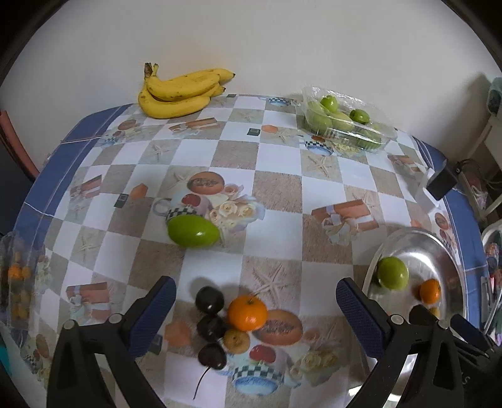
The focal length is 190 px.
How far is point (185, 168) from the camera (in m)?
0.270
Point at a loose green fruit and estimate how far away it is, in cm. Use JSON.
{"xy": [194, 231], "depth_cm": 19.3}
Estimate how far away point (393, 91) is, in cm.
30.1
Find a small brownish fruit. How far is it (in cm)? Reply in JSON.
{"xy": [237, 340], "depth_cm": 15.0}
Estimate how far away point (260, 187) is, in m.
0.257
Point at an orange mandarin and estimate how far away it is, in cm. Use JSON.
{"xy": [247, 313], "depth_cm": 15.6}
